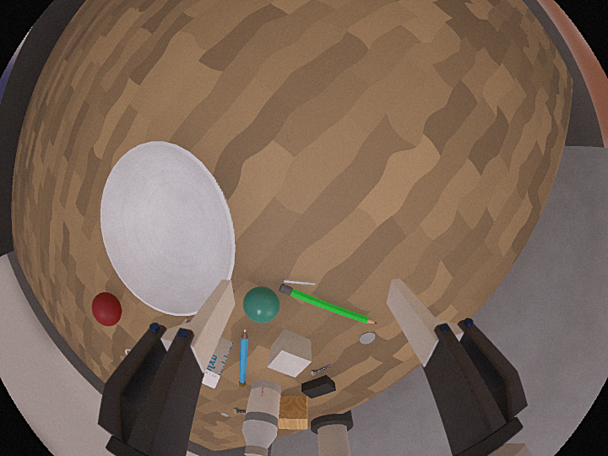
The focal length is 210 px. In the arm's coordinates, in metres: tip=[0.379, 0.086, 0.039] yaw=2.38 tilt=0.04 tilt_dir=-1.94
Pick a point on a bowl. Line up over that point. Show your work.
Bowl: at (167, 227)
Where the gripper would land: (309, 242)
Offset right in the image ~ -0.164 m
Offset up in the image ~ 0.015 m
Image right, in the arm's axes = (cos(yaw), sin(yaw)) = (cos(2.38), sin(2.38)) = (-0.724, 0.690)
Image up, in the arm's axes = (-sin(yaw), cos(yaw)) = (-0.690, -0.724)
Move = offset right * image right + offset up * image up = -0.164 * (-0.724, 0.690) + 0.015 * (-0.690, -0.724) = (0.108, -0.124) m
New position = tip + move = (0.379, 0.086) + (0.108, -0.124) = (0.487, -0.038) m
Length of the move = sqrt(0.108**2 + (-0.124)**2) = 0.164 m
Lined up to begin with (within 0.02 m)? 0.164 >= 0.02, so no
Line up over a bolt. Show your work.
Bolt: at (320, 369)
Where the gripper would land: (309, 242)
Offset right in the image ~ 0.021 m
Offset up in the image ~ -0.193 m
Image right, in the arm's axes = (cos(yaw), sin(yaw)) = (cos(2.38), sin(2.38)) = (-0.724, 0.690)
Image up, in the arm's axes = (-sin(yaw), cos(yaw)) = (-0.690, -0.724)
Move = offset right * image right + offset up * image up = 0.021 * (-0.724, 0.690) + (-0.193) * (-0.690, -0.724) = (0.118, 0.154) m
New position = tip + move = (0.379, 0.086) + (0.118, 0.154) = (0.497, 0.240) m
Length of the move = sqrt(0.118**2 + 0.154**2) = 0.194 m
Lined up to begin with (within 0.02 m)? 0.194 >= 0.02, so no
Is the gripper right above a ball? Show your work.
Ball: at (261, 304)
Where the gripper would land: (309, 242)
Offset right in the image ~ -0.047 m
Offset up in the image ~ -0.053 m
Image right, in the arm's axes = (cos(yaw), sin(yaw)) = (cos(2.38), sin(2.38)) = (-0.724, 0.690)
Image up, in the arm's axes = (-sin(yaw), cos(yaw)) = (-0.690, -0.724)
Move = offset right * image right + offset up * image up = -0.047 * (-0.724, 0.690) + (-0.053) * (-0.690, -0.724) = (0.071, 0.006) m
New position = tip + move = (0.379, 0.086) + (0.071, 0.006) = (0.450, 0.092) m
Length of the move = sqrt(0.071**2 + 0.006**2) = 0.071 m
Lined up (within 0.02 m)? 0.071 >= 0.02, so no
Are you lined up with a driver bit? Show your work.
Driver bit: at (300, 281)
Where the gripper would land: (309, 242)
Offset right in the image ~ -0.009 m
Offset up in the image ~ -0.043 m
Image right, in the arm's axes = (cos(yaw), sin(yaw)) = (cos(2.38), sin(2.38)) = (-0.724, 0.690)
Image up, in the arm's axes = (-sin(yaw), cos(yaw)) = (-0.690, -0.724)
Move = offset right * image right + offset up * image up = -0.009 * (-0.724, 0.690) + (-0.043) * (-0.690, -0.724) = (0.036, 0.025) m
New position = tip + move = (0.379, 0.086) + (0.036, 0.025) = (0.415, 0.111) m
Length of the move = sqrt(0.036**2 + 0.025**2) = 0.044 m
Lined up (within 0.02 m)? 0.044 >= 0.02, so no
